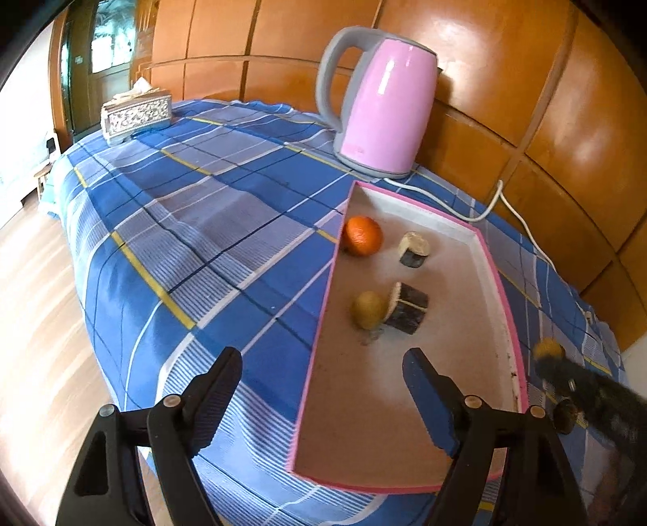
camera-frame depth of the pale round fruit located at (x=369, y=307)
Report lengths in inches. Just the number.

7.0

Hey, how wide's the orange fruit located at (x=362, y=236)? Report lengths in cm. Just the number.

3.8

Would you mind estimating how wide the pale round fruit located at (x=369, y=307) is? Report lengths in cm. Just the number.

2.6

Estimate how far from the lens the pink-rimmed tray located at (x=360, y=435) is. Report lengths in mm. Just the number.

137

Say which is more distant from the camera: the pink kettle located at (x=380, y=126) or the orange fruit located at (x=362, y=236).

pink kettle

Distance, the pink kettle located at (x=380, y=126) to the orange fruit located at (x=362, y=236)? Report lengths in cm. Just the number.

21.8

